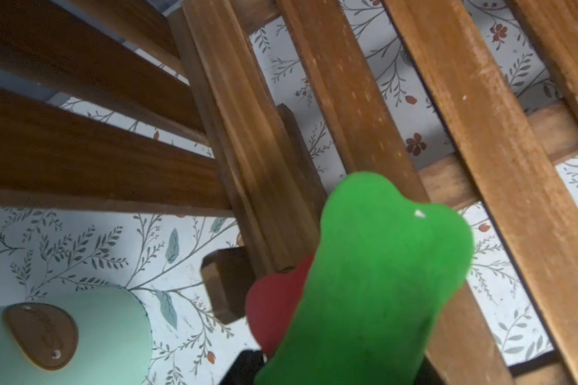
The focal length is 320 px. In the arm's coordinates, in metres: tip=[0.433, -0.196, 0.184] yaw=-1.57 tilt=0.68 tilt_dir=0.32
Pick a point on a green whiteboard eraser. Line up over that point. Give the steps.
Green whiteboard eraser: pixel (358, 318)
Spot straight below the gripper: (326, 363)
Error right in the image ≈ 0.014 m
Error up in the image ≈ 0.017 m
Image right, in the arm's axes = (cos(yaw), sin(yaw)) = (cos(-1.57), sin(-1.57)) = (0.001, -1.000)
Image up, in the arm's axes = (-sin(yaw), cos(yaw)) = (1.000, 0.001)
Move = error right · image right + error up · image up = 0.014 · (0.001, -1.000) + 0.017 · (1.000, 0.001) = (0.017, -0.014) m
New position = tip + move = (0.433, -0.196) + (0.017, -0.014) = (0.450, -0.210) m
Length of the move = √(0.017² + (-0.014)²) = 0.022 m
Already lined up (within 0.02 m)? 0.022 ≥ 0.02, so no
